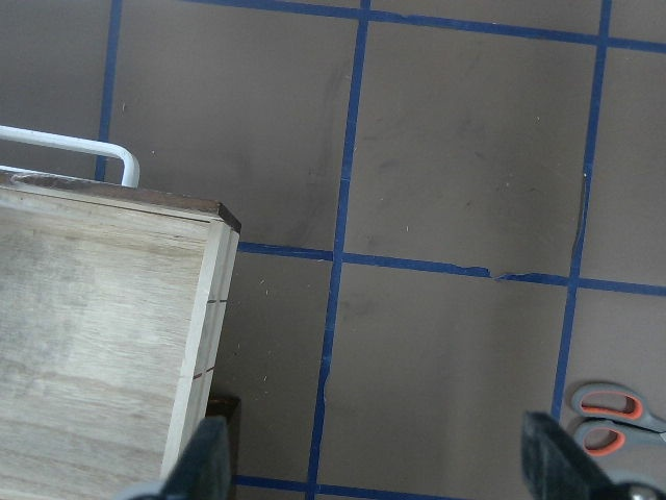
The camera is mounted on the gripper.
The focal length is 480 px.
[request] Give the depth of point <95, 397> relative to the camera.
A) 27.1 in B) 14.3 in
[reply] B
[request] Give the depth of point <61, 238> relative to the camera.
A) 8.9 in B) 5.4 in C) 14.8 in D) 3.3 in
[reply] C
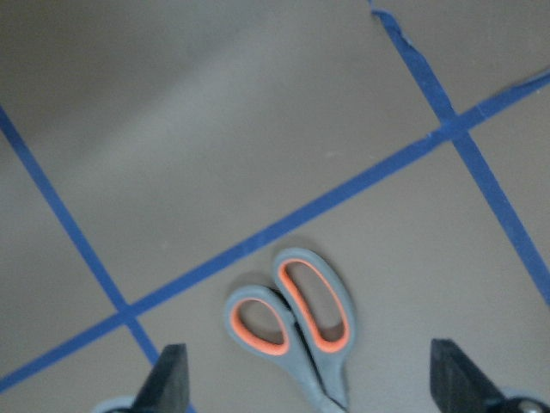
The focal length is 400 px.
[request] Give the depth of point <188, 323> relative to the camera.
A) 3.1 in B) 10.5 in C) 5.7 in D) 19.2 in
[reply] B
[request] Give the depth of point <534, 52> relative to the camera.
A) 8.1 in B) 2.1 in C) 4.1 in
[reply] A
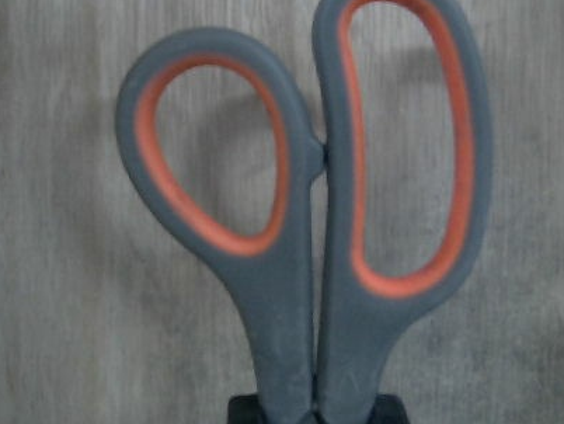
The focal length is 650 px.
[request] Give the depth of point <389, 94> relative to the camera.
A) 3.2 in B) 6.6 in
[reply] B
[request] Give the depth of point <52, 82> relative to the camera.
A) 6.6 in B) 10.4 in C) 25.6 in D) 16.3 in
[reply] A
